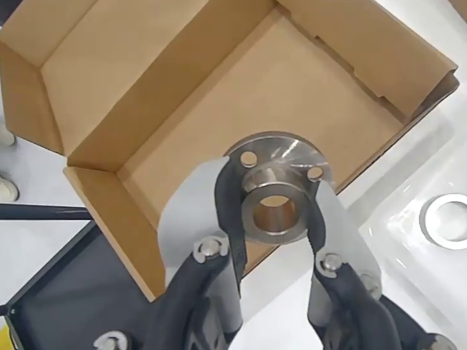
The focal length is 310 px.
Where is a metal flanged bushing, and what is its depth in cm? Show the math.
Pixel: (280, 165)
Opposite edges: (271, 132), (297, 239)
Size in the image = sqrt((297 - 271)^2 + (239 - 132)^2) = 110 px
Real size ≈ 4.9 cm
Depth = focal length * real size / size in the image = 310 * 4.9 / 110 = 13.8 cm
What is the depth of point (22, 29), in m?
0.39
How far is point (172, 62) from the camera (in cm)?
32.2
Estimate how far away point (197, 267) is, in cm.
8.8
